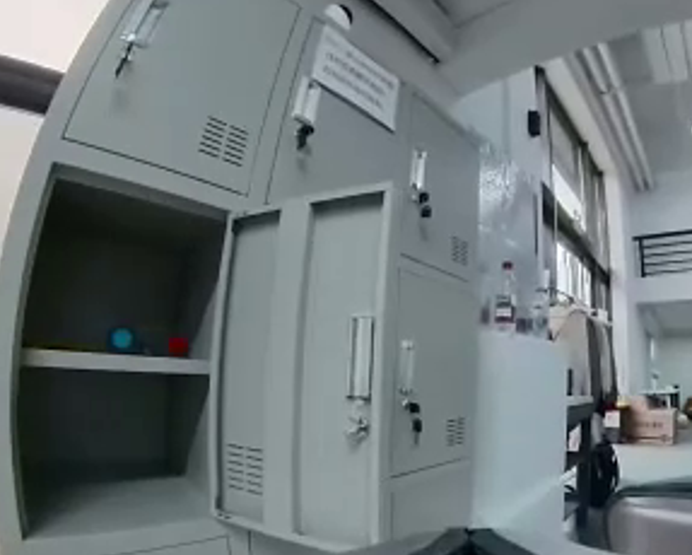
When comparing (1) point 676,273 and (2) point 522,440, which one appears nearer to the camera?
(2) point 522,440

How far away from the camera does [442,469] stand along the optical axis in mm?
720

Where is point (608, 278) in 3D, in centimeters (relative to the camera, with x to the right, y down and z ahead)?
(385.7, -13.3, 453.0)

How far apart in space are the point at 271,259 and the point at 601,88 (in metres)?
5.515

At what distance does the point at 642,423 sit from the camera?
3248 mm

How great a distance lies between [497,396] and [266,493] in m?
0.652

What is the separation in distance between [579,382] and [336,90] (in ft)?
7.248

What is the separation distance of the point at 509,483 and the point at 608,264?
5.358m

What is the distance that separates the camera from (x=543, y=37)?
1.378m

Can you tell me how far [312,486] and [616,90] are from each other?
5724 millimetres

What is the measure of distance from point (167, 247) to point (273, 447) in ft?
1.704

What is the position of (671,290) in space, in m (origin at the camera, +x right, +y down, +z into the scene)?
(5.147, -0.024, 4.368)

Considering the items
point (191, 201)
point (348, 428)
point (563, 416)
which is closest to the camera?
point (348, 428)

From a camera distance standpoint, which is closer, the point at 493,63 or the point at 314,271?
the point at 314,271

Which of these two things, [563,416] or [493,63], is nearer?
[563,416]

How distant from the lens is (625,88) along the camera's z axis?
4.092 m

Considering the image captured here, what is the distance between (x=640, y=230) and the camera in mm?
5072

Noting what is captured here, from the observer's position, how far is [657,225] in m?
4.851

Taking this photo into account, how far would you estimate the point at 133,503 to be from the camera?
0.476m

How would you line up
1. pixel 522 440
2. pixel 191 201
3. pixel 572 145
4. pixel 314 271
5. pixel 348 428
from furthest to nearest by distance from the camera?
1. pixel 572 145
2. pixel 522 440
3. pixel 191 201
4. pixel 314 271
5. pixel 348 428

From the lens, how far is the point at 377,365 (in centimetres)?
36.8

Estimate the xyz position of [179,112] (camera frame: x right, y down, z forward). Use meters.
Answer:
(-0.238, -0.232, 0.517)

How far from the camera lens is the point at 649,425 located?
3.165 meters
